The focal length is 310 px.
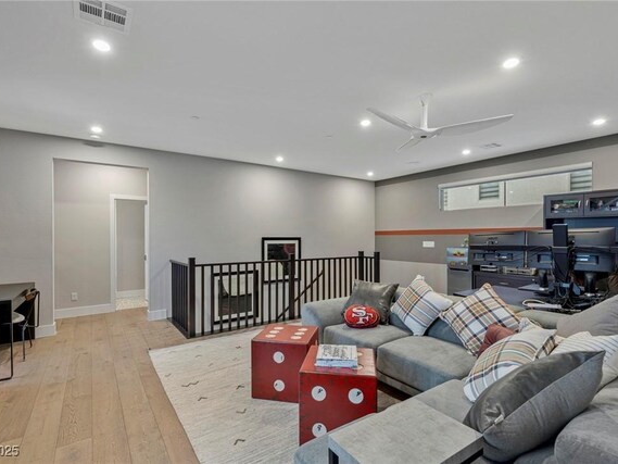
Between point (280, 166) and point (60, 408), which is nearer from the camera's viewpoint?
point (60, 408)

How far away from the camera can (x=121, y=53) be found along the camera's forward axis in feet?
7.97

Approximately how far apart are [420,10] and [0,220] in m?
5.30

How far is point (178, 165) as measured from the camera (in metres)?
5.39

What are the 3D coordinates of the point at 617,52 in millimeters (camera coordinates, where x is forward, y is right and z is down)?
(2478, 2399, -1395)

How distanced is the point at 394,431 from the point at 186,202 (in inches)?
200

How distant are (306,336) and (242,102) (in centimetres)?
247

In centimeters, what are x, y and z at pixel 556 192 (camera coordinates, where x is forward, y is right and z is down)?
(527, 410, -65)

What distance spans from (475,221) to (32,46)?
22.1 feet

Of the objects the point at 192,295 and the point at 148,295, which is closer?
the point at 192,295

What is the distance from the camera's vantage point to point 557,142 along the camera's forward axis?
494 cm

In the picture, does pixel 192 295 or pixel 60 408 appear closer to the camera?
pixel 60 408

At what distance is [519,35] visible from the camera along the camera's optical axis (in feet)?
7.37

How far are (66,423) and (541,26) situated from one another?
173 inches

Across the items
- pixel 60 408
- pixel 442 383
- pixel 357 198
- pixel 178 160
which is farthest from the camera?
pixel 357 198

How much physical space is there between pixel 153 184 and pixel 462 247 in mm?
5789

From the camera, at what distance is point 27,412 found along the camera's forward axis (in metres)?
2.42

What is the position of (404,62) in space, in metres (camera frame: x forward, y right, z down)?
(2.59, 0.78, -1.39)

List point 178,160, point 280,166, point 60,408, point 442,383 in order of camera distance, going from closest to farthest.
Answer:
point 442,383, point 60,408, point 178,160, point 280,166

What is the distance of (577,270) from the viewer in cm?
243

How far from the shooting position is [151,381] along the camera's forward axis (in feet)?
9.69

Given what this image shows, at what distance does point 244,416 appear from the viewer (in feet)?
7.79

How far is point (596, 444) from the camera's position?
950 mm
